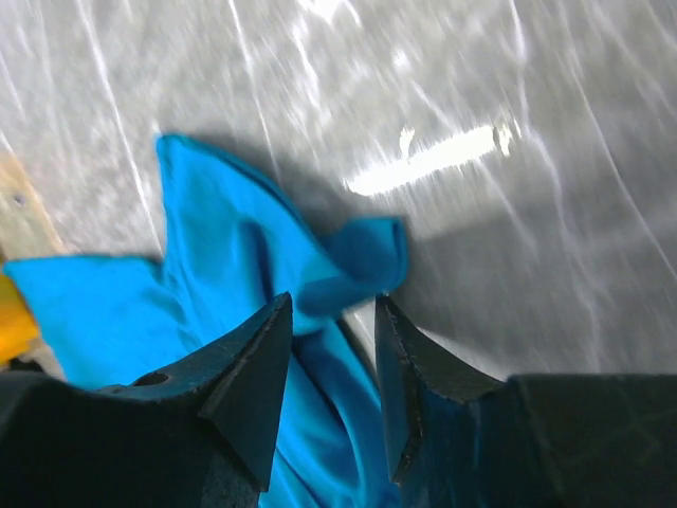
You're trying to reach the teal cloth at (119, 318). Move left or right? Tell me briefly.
The teal cloth at (119, 318) is positioned to the gripper's left.
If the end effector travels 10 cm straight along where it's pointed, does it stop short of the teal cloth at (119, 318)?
No
